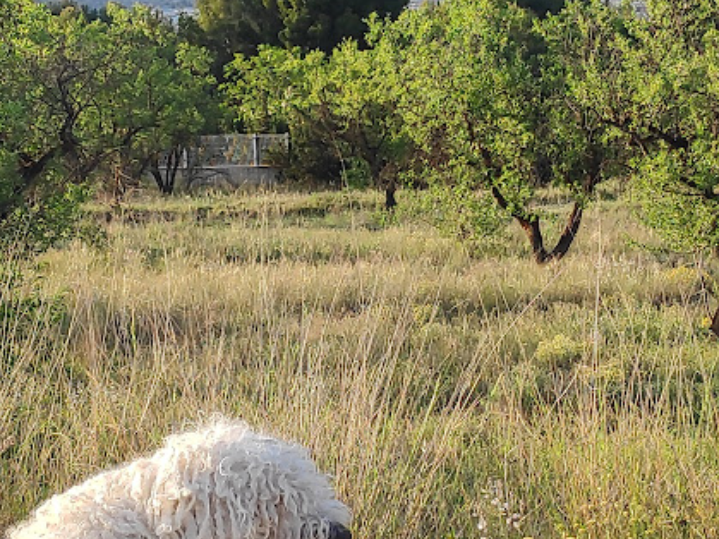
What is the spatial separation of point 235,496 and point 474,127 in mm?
11311

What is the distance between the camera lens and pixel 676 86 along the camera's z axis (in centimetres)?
901

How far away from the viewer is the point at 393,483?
12.3 ft

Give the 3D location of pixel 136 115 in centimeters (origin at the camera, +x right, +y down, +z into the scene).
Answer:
(-366, -252, 1662)

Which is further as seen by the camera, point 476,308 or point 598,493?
point 476,308

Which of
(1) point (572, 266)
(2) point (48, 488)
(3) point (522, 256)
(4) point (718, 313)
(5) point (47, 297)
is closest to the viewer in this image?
(2) point (48, 488)

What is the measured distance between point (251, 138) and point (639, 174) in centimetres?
1704

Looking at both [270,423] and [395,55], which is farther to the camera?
[395,55]

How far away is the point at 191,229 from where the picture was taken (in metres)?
10.6

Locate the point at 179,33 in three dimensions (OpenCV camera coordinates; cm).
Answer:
(-605, -793, 3394)

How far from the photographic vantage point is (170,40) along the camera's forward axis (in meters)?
25.4

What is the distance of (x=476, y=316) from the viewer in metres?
9.51

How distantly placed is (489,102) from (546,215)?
1.64 m

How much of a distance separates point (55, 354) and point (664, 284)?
8.01 m

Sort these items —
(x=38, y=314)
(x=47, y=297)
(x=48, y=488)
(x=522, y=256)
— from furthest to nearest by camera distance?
(x=522, y=256) → (x=47, y=297) → (x=38, y=314) → (x=48, y=488)

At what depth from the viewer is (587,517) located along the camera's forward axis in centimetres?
384

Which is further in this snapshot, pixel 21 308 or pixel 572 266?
pixel 572 266

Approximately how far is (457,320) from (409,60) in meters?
5.55

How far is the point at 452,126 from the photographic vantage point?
13.3m

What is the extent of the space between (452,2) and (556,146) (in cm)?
257

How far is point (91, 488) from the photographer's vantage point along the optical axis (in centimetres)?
224

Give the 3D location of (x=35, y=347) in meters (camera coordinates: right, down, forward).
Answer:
(-1.61, 0.39, 5.06)

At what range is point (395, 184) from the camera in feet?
67.0
